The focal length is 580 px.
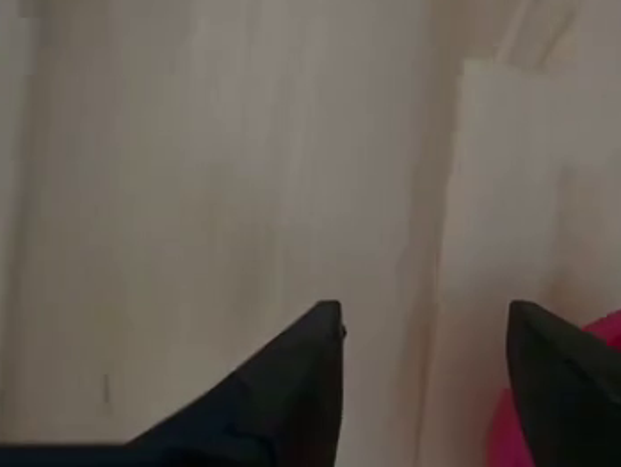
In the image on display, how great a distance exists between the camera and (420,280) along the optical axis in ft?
0.684

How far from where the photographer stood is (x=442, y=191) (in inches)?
8.20

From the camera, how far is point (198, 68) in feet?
0.634

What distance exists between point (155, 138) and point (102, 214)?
29mm

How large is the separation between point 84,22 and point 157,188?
0.181ft

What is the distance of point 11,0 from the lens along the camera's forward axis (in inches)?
7.24

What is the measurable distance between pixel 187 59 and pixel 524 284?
0.477 ft

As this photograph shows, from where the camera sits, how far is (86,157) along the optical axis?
7.46 inches

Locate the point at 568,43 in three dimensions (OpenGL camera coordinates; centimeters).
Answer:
(10.1, 7.4, -21.3)

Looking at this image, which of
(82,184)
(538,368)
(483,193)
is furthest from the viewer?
(483,193)

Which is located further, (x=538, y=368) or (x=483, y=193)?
(x=483, y=193)

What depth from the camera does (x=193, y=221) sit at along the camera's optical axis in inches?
7.69

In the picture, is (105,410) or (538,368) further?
(105,410)

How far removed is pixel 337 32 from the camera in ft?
0.654

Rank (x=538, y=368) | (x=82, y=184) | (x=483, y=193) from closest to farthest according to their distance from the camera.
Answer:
(x=538, y=368) < (x=82, y=184) < (x=483, y=193)

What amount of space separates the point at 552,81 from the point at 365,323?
118 millimetres

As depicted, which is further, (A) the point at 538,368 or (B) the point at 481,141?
(B) the point at 481,141

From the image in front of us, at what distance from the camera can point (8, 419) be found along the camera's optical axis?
0.623 ft

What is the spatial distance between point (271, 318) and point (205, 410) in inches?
5.31

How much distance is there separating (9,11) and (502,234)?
17.9cm

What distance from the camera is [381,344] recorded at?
20.7cm

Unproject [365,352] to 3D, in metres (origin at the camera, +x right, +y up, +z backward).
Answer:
(0.020, -0.042, -0.207)

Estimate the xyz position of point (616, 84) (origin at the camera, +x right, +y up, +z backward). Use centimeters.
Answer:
(12.3, 6.0, -21.7)
